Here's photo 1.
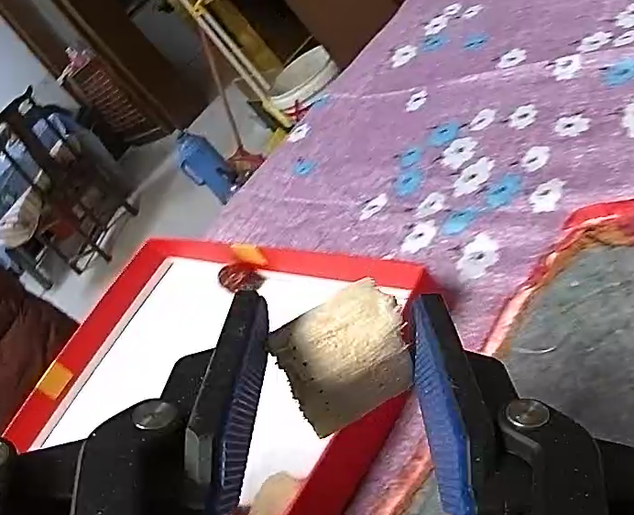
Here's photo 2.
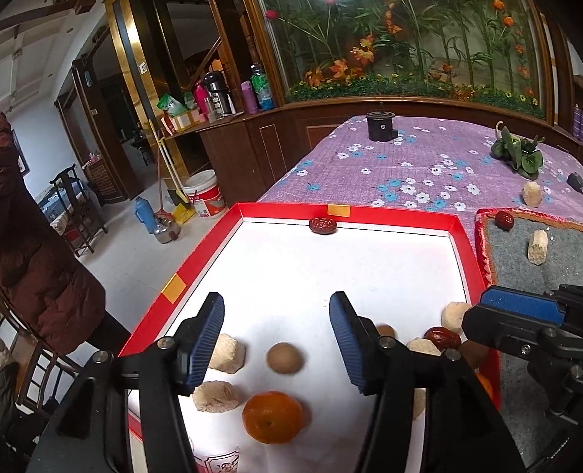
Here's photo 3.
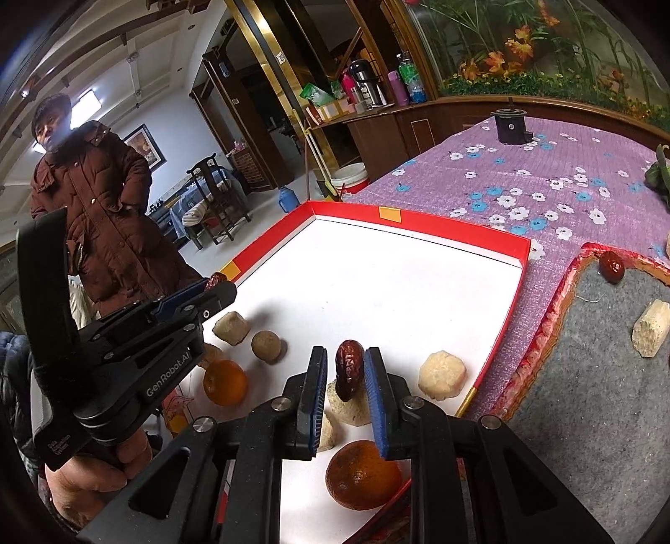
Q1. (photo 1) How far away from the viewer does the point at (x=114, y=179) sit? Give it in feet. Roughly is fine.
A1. About 11 feet

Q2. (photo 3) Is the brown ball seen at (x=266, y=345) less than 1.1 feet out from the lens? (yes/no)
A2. Yes

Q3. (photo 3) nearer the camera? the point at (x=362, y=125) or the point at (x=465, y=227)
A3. The point at (x=465, y=227)

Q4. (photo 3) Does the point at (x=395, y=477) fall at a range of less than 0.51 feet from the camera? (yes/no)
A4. Yes

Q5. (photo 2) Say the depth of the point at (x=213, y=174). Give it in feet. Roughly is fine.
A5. About 6 feet

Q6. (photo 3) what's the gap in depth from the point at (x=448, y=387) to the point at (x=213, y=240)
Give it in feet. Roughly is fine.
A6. About 9 feet

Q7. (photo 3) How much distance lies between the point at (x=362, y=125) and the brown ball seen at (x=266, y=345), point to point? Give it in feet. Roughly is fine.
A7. About 5 feet

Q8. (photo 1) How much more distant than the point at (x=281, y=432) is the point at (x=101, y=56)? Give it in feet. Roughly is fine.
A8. About 11 feet

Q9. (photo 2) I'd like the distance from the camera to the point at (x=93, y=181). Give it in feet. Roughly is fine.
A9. About 10 feet

